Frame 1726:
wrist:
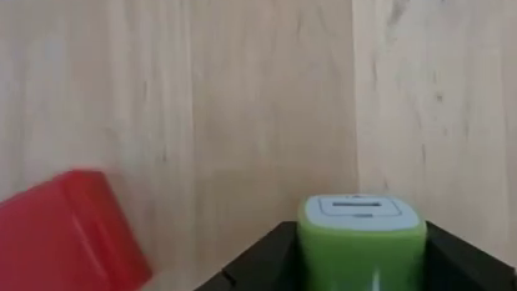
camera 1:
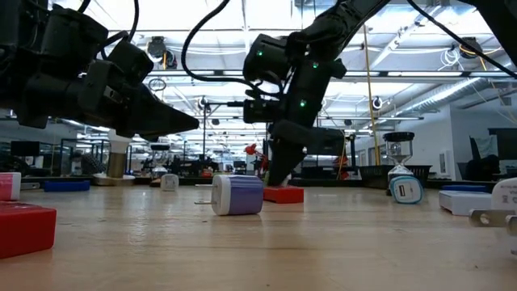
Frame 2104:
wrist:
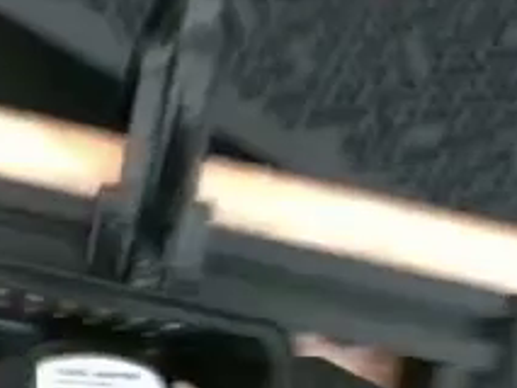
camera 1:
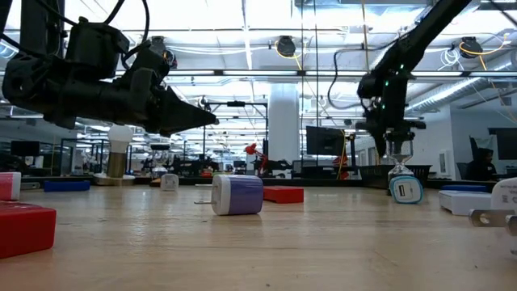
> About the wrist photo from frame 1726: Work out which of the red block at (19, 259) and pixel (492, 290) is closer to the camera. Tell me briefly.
Going with pixel (492, 290).
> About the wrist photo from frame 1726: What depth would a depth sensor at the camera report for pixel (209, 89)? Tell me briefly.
Depth: 11.7 centimetres.
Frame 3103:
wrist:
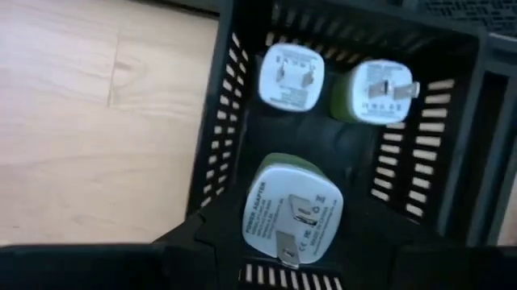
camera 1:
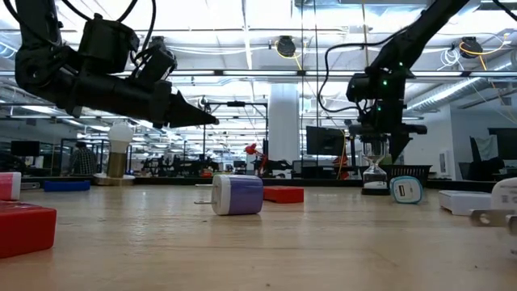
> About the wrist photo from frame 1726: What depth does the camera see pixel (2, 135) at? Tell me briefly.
Maybe 11.8 centimetres.
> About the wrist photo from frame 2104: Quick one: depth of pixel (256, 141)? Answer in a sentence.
It's roughly 50.1 centimetres from the lens.
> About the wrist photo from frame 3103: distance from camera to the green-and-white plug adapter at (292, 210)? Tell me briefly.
About 8.1 centimetres from the camera.
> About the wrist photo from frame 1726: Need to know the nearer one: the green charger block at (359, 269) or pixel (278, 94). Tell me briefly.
The green charger block at (359, 269), I think.
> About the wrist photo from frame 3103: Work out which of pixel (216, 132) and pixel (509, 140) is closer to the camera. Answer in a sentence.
Pretty sure it's pixel (216, 132).
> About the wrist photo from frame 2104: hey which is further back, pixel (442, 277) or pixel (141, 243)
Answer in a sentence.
Pixel (442, 277) is further away.
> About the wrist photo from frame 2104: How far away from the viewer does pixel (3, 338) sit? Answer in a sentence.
I'd estimate 17.5 centimetres.
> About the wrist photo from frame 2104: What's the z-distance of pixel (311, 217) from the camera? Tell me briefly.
19.8 centimetres.
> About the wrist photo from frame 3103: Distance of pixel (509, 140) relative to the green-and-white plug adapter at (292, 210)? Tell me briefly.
roughly 15.5 centimetres
